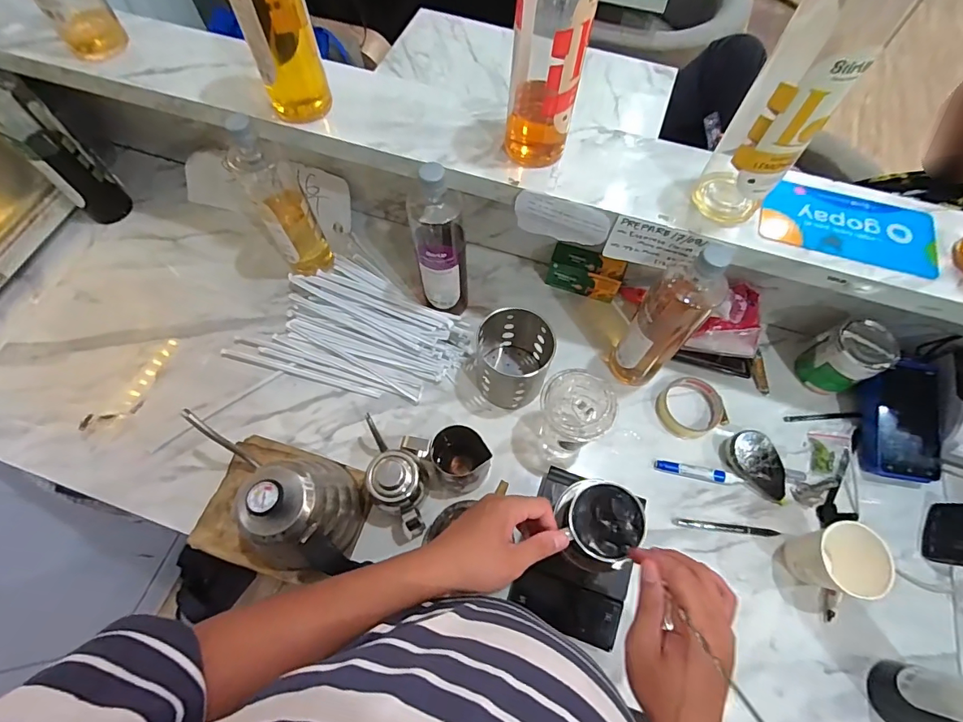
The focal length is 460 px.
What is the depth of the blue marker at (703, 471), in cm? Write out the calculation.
Opposite edges: (653, 465), (743, 481)
Actual span across the view ≈ 12.6 cm
Span in pixels = √((743 − 653)² + (481 − 465)²) = 91 px
Distance = focal length × actual span ÷ span in pixels = 460 × 12.6 ÷ 91 = 63.7 cm
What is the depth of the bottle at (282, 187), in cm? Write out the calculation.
Opposite edges: (232, 114), (313, 274)
Actual span across the view ≈ 25.6 cm
Span in pixels = √((313 − 232)² + (274 − 114)²) = 179 px
Distance = focal length × actual span ÷ span in pixels = 460 × 25.6 ÷ 179 = 65.8 cm
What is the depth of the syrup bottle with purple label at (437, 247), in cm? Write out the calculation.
Opposite edges: (424, 163), (453, 314)
Actual span across the view ≈ 20.8 cm
Span in pixels = √((453 − 424)² + (314 − 163)²) = 154 px
Distance = focal length × actual span ÷ span in pixels = 460 × 20.8 ÷ 154 = 62.1 cm
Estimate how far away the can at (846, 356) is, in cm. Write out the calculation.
Opposite edges: (799, 380), (891, 333)
Actual span across the view ≈ 14.7 cm
Span in pixels = √((891 − 799)² + (380 − 333)²) = 103 px
Distance = focal length × actual span ÷ span in pixels = 460 × 14.7 ÷ 103 = 65.7 cm
